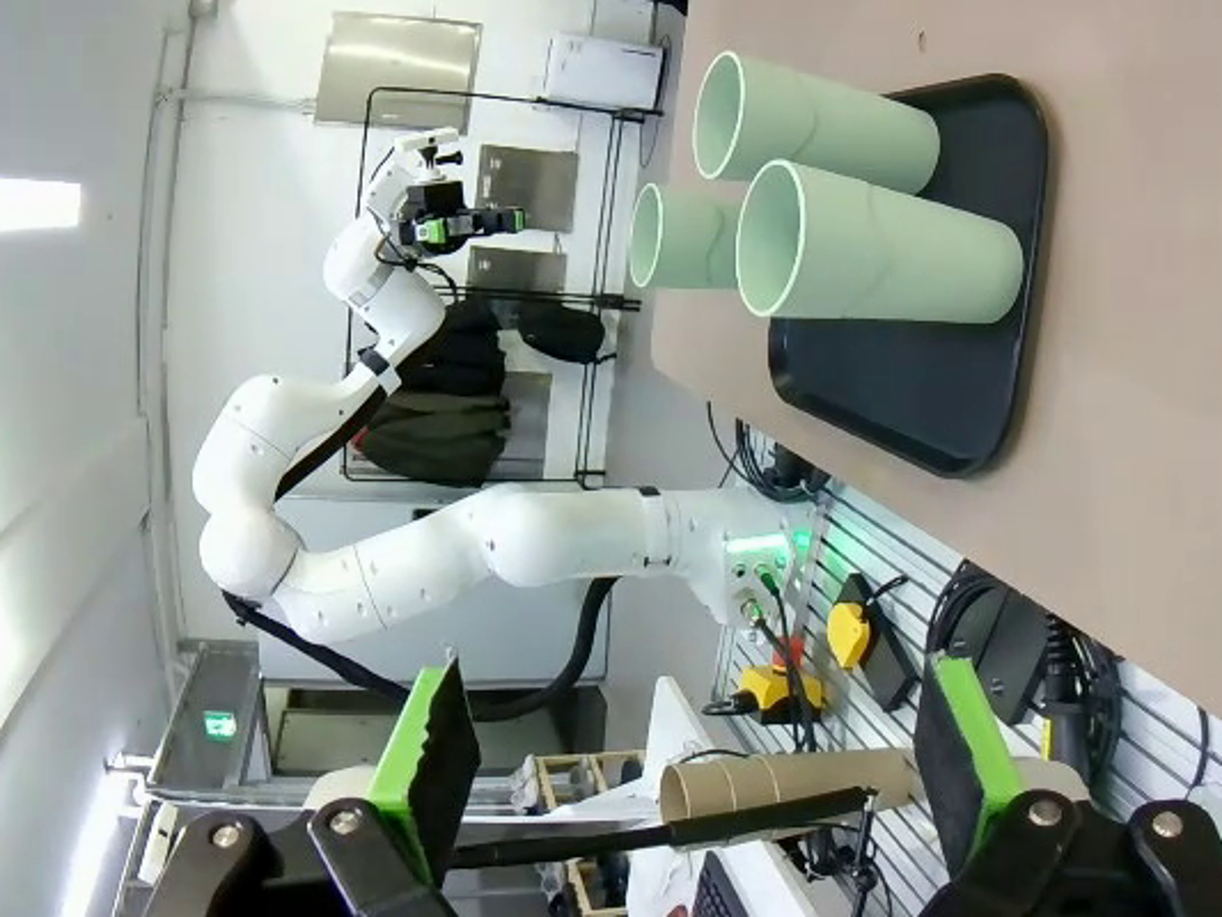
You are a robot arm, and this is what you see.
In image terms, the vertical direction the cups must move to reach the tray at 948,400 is down.
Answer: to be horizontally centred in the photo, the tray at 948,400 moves left.
